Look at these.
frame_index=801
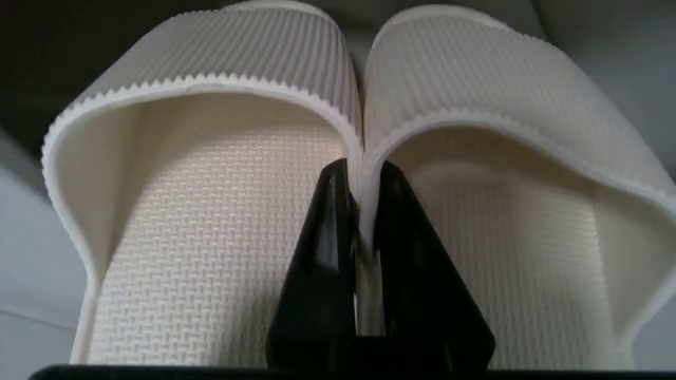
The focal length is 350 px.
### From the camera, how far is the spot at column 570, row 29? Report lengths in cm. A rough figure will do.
29 centimeters.

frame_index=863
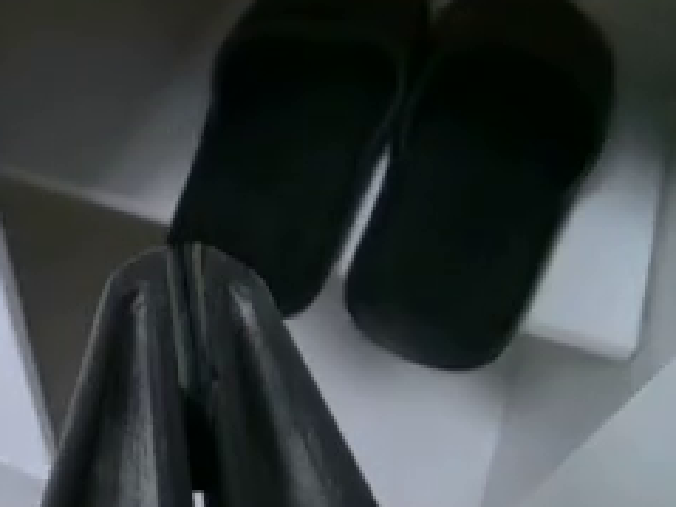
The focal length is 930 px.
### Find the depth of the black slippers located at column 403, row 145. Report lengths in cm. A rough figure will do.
Estimated at 44 centimeters.

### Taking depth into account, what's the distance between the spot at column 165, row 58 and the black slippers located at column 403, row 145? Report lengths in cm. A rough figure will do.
Just about 14 centimeters.

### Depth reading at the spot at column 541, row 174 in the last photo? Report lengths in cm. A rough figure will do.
About 43 centimeters from the camera.

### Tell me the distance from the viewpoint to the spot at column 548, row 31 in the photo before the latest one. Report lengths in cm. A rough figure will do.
Close to 32 centimeters.

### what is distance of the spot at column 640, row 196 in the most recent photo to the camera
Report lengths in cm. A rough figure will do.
The camera is 47 centimeters from the spot at column 640, row 196 in the most recent photo.

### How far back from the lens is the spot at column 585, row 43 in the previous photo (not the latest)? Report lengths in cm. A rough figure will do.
Its depth is about 28 centimeters.

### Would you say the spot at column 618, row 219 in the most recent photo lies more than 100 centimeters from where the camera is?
Nope

